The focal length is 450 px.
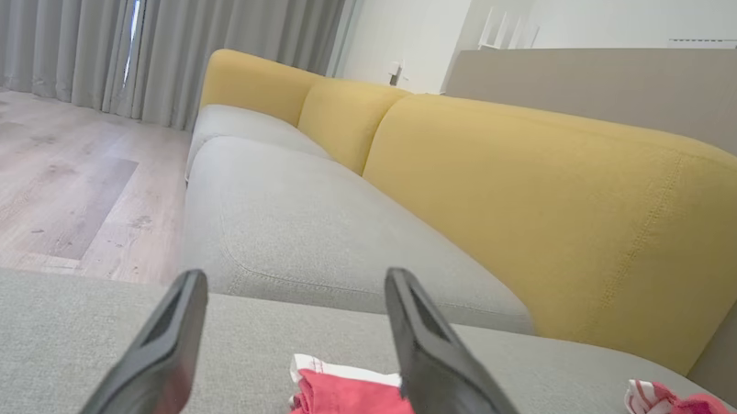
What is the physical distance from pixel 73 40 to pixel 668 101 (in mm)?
3459

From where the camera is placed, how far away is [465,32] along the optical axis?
1970 mm

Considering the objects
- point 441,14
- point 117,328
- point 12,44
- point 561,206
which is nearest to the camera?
point 117,328

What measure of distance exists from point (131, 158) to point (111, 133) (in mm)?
548

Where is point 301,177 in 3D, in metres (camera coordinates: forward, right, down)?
(1.159, -0.173, -0.075)

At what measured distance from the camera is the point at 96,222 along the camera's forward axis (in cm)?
131.9

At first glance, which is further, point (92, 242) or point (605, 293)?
point (92, 242)

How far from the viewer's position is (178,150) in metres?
2.670

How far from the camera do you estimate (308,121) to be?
257.2cm

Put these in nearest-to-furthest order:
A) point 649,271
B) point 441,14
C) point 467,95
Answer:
point 649,271 → point 467,95 → point 441,14

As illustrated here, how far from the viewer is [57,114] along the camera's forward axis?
2.589 meters

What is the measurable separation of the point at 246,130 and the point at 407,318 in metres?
1.789

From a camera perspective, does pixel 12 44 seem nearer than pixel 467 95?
No

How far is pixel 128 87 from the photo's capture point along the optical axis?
3193mm

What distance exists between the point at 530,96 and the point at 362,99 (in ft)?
2.179

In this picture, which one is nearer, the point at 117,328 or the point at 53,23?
the point at 117,328

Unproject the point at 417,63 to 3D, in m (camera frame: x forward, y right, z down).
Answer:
(2.256, 0.219, -0.673)

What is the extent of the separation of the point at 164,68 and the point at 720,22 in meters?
3.142

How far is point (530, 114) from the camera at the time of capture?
111.9cm

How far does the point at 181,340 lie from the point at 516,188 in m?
0.983

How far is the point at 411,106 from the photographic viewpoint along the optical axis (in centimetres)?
158.2

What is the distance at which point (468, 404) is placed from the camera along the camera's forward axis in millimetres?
72

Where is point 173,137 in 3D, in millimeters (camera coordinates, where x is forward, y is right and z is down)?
(3020, -1353, -495)
